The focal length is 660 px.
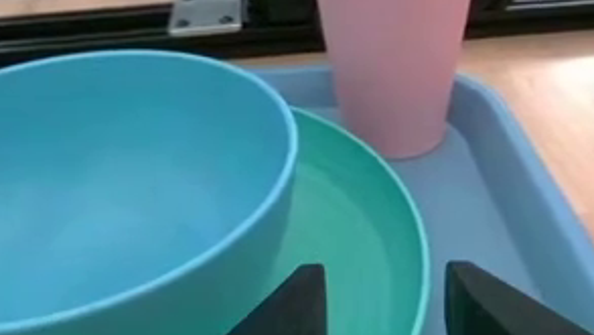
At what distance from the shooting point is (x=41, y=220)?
26.5cm

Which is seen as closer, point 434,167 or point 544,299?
point 544,299

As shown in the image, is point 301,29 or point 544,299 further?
point 301,29

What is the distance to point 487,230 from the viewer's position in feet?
0.946

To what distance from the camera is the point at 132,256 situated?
0.268 m

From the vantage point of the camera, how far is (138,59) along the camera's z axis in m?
0.261

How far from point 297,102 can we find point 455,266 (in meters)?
0.288

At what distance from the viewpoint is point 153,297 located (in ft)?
0.521

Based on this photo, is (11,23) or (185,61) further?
(11,23)

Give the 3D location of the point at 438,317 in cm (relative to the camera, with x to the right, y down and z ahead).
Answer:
(5.4, 5.7, 24.9)

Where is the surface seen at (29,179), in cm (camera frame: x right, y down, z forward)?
(-10.6, 0.5, 26.3)

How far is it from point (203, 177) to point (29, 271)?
7.6 cm

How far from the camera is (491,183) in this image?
0.312m

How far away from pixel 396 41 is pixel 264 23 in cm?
17.6

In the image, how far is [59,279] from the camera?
0.852ft

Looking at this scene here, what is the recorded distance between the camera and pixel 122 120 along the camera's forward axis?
26.8 cm

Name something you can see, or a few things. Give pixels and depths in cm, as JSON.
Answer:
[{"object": "blue bowl", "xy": [29, 236], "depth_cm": 26.1}]

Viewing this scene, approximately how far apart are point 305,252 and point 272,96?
7.3 centimetres
